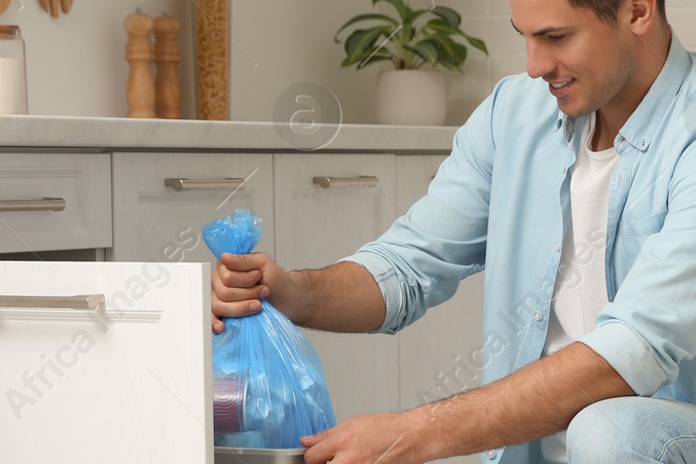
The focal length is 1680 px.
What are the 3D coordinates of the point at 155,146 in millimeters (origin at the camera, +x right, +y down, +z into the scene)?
(-259, -115, 2329)

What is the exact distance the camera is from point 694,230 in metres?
1.81

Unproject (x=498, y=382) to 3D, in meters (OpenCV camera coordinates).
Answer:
(0.16, 0.16, 1.82)

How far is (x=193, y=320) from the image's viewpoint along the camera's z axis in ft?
5.58

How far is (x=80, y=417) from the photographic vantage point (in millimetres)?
1800

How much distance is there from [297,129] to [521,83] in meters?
0.51

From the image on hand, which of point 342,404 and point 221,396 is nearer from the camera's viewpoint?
point 221,396

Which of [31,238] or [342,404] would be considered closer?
[31,238]

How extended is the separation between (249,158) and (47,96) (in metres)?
0.59

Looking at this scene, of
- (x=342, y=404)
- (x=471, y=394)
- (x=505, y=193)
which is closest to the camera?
(x=471, y=394)

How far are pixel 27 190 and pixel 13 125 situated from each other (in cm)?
9

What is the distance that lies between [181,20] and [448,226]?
1224mm

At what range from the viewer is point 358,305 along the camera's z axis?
2060 millimetres

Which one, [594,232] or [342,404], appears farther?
[342,404]

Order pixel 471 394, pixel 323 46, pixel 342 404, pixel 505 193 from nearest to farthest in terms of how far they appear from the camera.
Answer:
pixel 471 394
pixel 505 193
pixel 342 404
pixel 323 46

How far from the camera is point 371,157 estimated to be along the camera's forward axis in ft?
9.20

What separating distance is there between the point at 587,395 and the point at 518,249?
1.09 ft

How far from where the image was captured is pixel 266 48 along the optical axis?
3485mm

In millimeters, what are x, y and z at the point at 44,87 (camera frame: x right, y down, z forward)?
(-515, -244, 2961)

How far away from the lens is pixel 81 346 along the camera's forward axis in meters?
1.79

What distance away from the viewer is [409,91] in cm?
348

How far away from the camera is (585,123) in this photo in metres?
2.10

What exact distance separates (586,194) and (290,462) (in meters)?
0.56
